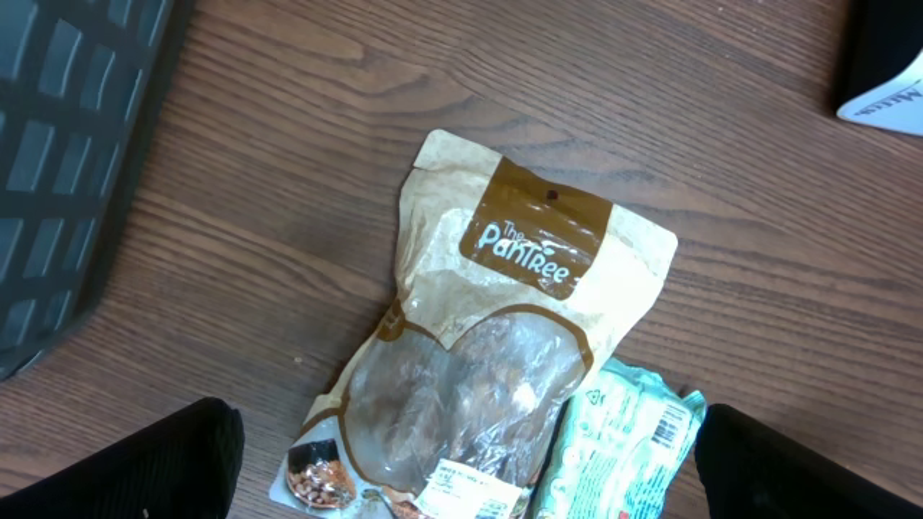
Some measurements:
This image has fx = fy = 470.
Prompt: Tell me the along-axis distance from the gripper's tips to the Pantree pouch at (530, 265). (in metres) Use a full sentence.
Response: The axial distance from the jaws to the Pantree pouch at (530, 265) is 0.154 m.

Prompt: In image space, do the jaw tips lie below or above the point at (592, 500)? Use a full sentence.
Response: The jaw tips appear above the point at (592, 500) in the picture.

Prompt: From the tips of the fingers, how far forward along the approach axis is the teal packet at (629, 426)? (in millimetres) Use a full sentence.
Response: The gripper's remaining advance to be level with the teal packet at (629, 426) is 130 mm.

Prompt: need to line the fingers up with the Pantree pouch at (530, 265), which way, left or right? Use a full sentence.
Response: In this image, the Pantree pouch at (530, 265) sits on the gripper's right.

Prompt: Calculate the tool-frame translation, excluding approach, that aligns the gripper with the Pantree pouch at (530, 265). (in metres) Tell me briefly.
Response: It's 0.036 m right and 0.041 m down.

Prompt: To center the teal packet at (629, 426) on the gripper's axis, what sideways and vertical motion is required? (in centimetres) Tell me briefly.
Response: Move the gripper 9.7 cm right and 13.3 cm down.

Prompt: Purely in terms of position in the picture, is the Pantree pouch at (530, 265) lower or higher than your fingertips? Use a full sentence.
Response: The Pantree pouch at (530, 265) is higher in the picture.

